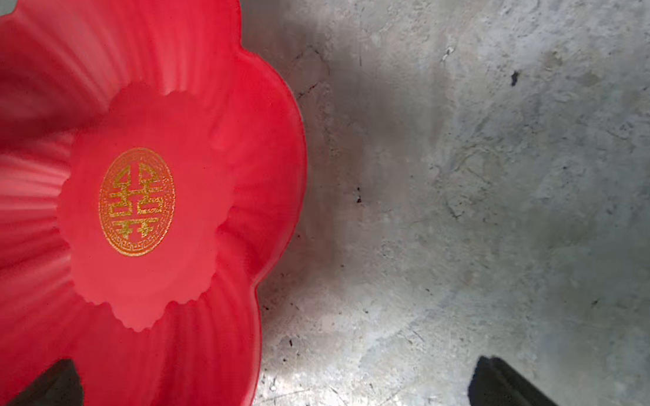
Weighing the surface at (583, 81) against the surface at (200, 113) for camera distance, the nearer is the surface at (583, 81).
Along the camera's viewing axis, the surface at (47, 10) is 19.0 centimeters out.
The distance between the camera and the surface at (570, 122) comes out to 15.5 centimeters.
